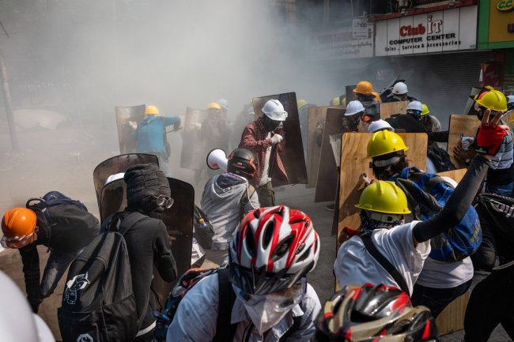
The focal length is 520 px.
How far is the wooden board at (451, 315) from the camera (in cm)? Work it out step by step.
Endpoints: (469, 289), (440, 335)
Physical size ≈ 39.3 cm
Size in the image = √((469 - 440)² + (335 - 289)²) = 54 px
Depth = focal length × physical size / size in the image = 520 × 39.3 / 54 = 378.4 cm
